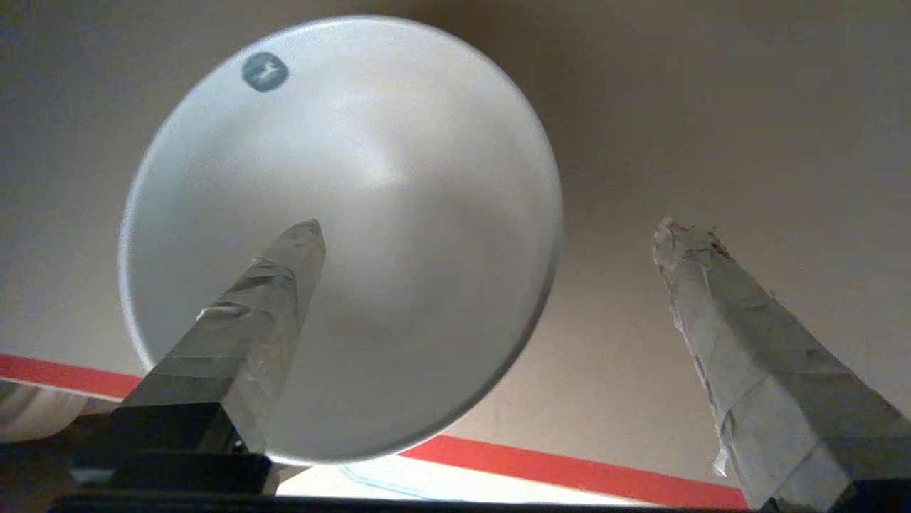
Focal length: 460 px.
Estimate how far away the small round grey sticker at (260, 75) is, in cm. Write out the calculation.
Physical size ≈ 1.2 cm
Edge pixels: (250, 86), (278, 58)
Apparent size = √((278 − 250)² + (86 − 58)²) = 40 px
Distance from the camera = focal length × physical size / apparent size = 460 × 1.2 / 40 = 13.8 cm
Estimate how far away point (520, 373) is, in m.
0.173
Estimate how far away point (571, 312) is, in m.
0.175
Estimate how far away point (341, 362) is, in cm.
15.2
